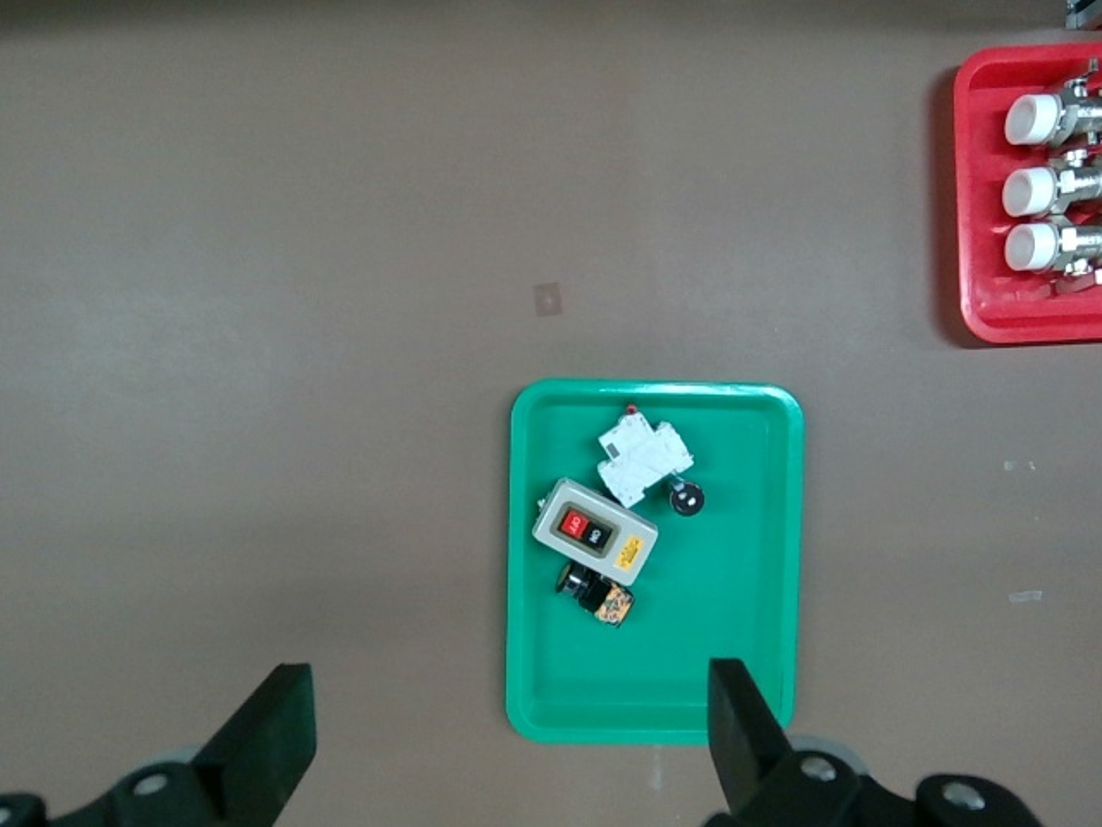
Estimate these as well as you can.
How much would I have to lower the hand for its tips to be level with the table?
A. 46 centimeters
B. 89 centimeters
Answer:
A
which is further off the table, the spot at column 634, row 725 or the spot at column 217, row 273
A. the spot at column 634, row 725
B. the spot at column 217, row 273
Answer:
A
